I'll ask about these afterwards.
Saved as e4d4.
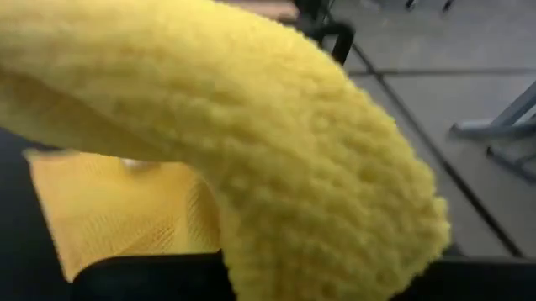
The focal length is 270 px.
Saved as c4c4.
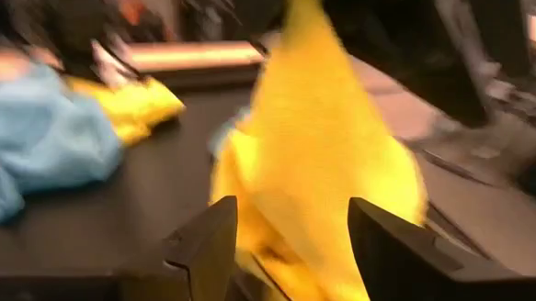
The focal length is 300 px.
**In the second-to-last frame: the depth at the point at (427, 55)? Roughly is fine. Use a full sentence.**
The camera is separated from the point at (427, 55) by 8 feet.

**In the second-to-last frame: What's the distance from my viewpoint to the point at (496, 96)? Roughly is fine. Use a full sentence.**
The depth of the point at (496, 96) is 7 feet.

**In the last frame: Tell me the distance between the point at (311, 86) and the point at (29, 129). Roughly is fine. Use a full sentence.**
The point at (29, 129) lies at a distance from the point at (311, 86) of about 1 foot.

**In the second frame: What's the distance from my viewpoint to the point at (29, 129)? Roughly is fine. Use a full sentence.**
The point at (29, 129) has a depth from the camera of 1 foot.

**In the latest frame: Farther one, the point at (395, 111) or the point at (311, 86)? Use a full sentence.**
Comparing the point at (311, 86) and the point at (395, 111), the more distant object is the point at (395, 111).

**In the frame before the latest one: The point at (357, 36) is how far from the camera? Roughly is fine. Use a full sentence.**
From the lens, the point at (357, 36) is about 8 feet away.

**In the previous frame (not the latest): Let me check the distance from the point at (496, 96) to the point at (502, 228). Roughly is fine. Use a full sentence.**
A straight line from the point at (496, 96) to the point at (502, 228) would be 4 feet long.

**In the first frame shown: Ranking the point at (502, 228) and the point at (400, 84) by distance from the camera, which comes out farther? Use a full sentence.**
When the point at (502, 228) and the point at (400, 84) are compared by camera distance, the farther is the point at (400, 84).

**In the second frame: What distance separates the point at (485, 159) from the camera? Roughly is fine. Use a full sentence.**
The z-distance from the camera to the point at (485, 159) is 7 feet.

